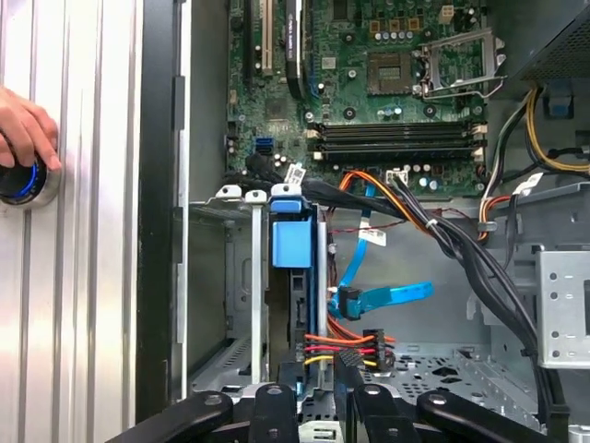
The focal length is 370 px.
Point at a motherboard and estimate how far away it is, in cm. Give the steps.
Position in the image: (328, 99)
Edge pixels: (229, 100), (483, 100)
Span in the image = 483 - 229 = 254 px
Real span ≈ 24.0 cm
Depth = focal length * real span / span in the image = 370 * 24.0 / 254 = 35.0 cm
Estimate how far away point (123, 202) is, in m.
0.392
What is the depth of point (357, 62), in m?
0.352
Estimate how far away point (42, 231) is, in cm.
39.9
